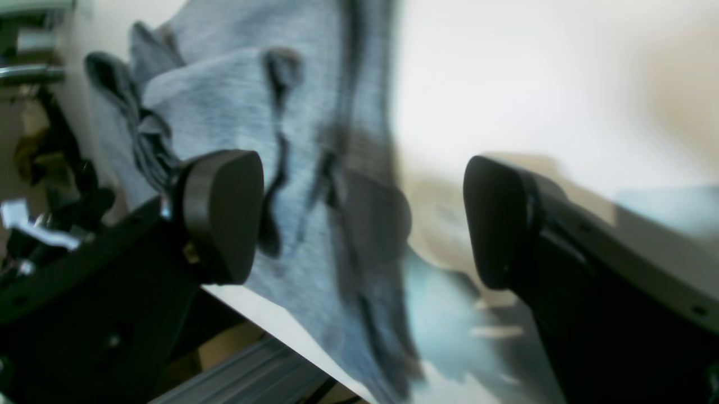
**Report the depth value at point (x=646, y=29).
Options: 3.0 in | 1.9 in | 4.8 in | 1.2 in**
3.0 in

